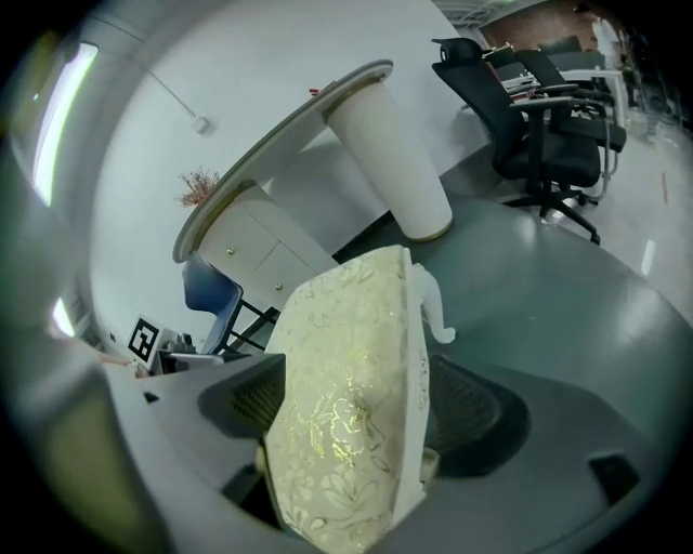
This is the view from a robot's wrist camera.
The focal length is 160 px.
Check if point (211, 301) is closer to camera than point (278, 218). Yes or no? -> no
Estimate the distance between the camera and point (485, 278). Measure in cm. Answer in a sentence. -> Seen from the camera, point (485, 278) lies at a depth of 48.3 centimeters.
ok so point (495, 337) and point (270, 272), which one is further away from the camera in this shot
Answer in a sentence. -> Comparing point (270, 272) and point (495, 337), the more distant object is point (270, 272).
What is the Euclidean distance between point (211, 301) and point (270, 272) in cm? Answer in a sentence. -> Between point (211, 301) and point (270, 272), the distance is 67.9 centimeters.
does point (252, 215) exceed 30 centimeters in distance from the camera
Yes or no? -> yes
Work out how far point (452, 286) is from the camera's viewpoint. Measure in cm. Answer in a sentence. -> The camera's distance to point (452, 286) comes out to 55.7 centimeters.
